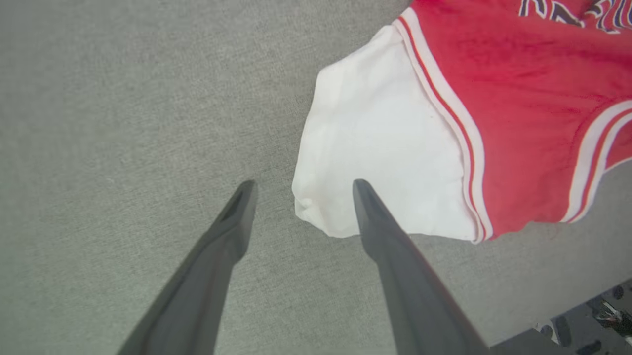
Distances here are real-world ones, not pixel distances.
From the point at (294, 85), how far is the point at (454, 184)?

5.2 inches

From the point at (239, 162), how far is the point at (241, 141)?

0.6 inches

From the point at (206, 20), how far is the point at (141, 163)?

4.6 inches

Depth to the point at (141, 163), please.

6.8 inches

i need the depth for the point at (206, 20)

7.1 inches

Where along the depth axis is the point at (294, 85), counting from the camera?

6.9 inches

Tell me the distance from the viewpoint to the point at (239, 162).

6.8 inches

